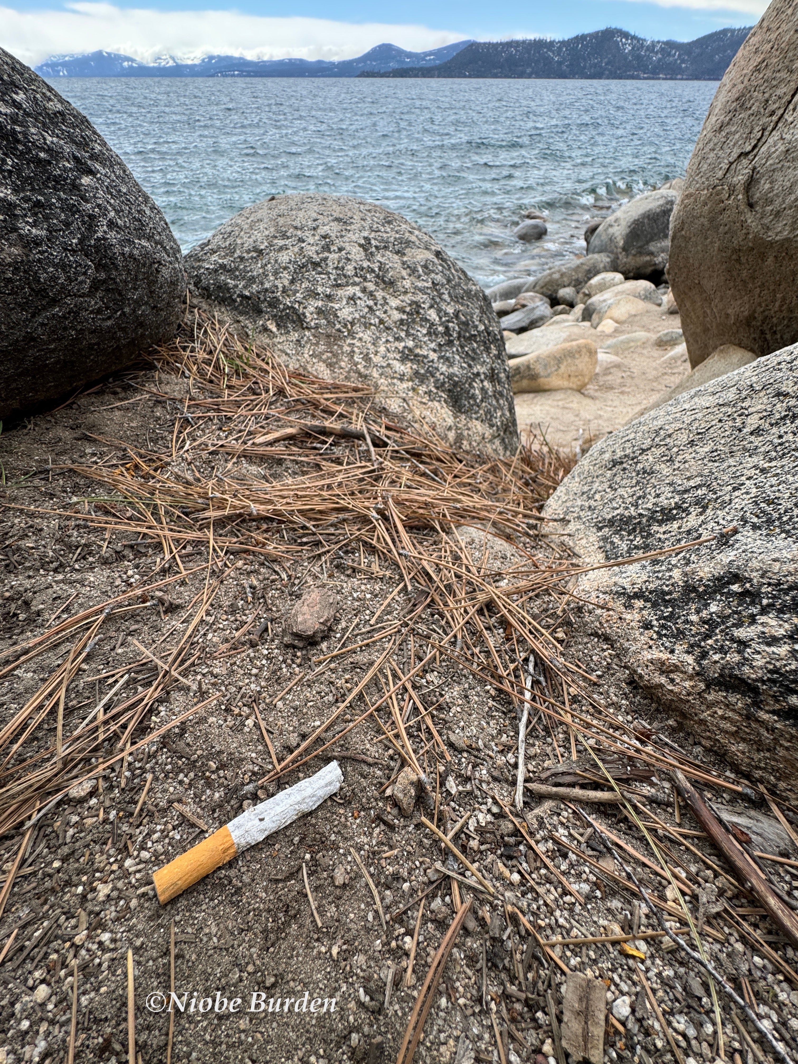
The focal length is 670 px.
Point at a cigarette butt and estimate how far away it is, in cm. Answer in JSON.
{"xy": [246, 831], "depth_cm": 17.6}
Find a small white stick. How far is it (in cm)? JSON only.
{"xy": [522, 742], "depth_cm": 20.0}
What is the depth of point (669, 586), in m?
0.22
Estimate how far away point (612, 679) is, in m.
0.22
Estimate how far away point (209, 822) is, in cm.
17.9
